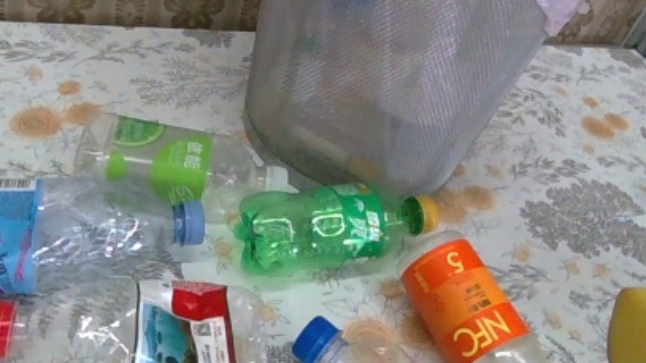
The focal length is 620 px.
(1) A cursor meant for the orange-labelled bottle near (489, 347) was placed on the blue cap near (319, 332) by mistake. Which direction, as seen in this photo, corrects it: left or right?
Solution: Right.
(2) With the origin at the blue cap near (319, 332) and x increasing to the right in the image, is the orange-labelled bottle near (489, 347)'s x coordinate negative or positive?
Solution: Positive.
